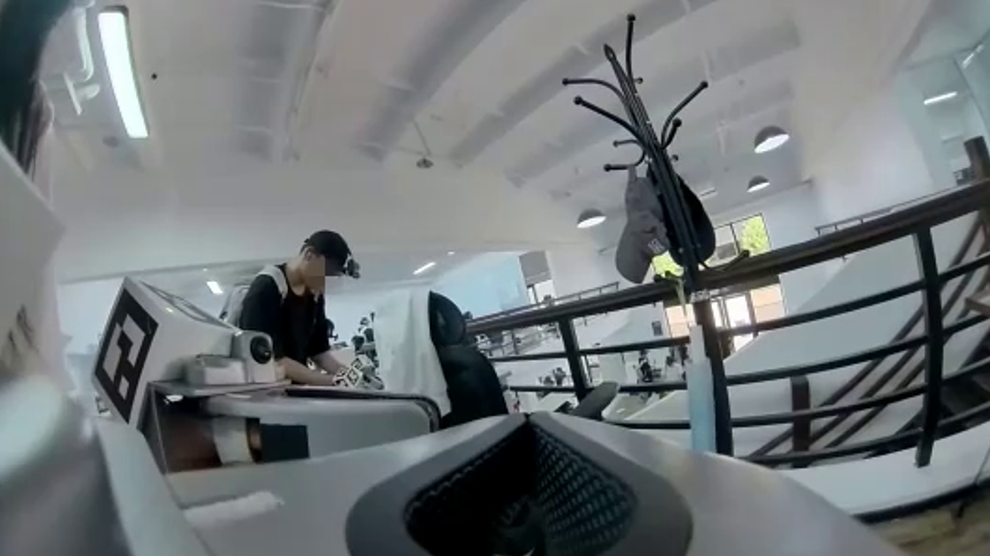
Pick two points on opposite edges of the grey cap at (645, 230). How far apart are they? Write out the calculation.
Actual span ≈ 25.2 cm
Endpoints: (637, 283), (652, 187)
Span in pixels = √((652 − 637)² + (283 − 187)²) = 97 px
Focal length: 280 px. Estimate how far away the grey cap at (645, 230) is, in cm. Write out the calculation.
Distance from the camera = focal length × actual span / span in pixels = 280 × 25.2 / 97 = 72.7 cm
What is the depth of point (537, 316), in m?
1.364
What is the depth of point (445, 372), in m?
0.618
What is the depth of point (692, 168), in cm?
521.4
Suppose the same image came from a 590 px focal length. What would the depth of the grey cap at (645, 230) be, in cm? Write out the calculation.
Distance from the camera = focal length × actual span / span in pixels = 590 × 25.2 / 97 = 153.3 cm
